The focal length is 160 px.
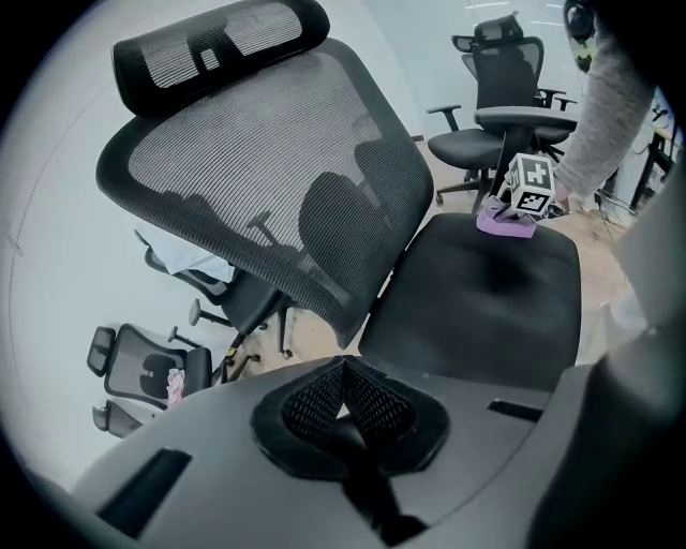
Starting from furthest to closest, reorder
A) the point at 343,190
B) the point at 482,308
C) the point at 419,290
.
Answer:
the point at 419,290 > the point at 482,308 > the point at 343,190

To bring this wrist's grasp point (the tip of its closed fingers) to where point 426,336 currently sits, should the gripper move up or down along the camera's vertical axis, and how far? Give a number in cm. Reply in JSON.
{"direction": "down", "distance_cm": 6.4}

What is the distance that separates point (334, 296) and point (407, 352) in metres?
0.19

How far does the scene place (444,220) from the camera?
1.380 feet

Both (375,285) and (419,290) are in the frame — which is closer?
(375,285)

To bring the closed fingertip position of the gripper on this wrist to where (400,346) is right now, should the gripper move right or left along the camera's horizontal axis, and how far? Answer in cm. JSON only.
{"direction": "right", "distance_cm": 11.0}

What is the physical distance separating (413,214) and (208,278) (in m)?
1.09

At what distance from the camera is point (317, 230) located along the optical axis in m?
0.22

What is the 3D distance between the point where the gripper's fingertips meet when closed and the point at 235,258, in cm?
16.0

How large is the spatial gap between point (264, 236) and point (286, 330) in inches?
42.25

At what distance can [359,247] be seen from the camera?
27.0 centimetres

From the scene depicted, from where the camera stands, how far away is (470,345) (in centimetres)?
24.1

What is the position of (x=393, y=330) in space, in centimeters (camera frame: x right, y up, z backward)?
(11.2, -11.6, -33.5)

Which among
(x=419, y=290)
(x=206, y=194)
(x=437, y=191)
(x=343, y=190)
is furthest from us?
(x=437, y=191)

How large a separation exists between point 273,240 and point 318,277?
7.9 cm

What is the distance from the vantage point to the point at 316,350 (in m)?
0.92

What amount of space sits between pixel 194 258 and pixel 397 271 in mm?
1030

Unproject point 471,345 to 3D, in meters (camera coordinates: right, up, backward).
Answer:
(0.238, -0.126, -0.240)

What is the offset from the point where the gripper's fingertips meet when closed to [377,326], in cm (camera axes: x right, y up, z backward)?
(7.4, -6.0, -25.2)

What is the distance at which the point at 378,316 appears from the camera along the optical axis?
0.38 metres

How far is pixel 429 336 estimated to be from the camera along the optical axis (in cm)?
29.1

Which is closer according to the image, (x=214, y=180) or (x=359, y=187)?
(x=214, y=180)

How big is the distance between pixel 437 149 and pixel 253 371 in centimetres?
191.0

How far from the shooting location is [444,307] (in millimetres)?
309

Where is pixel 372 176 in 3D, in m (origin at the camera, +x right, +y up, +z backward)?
(0.054, 0.183, -0.261)

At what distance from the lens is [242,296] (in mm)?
794

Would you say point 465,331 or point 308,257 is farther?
point 465,331
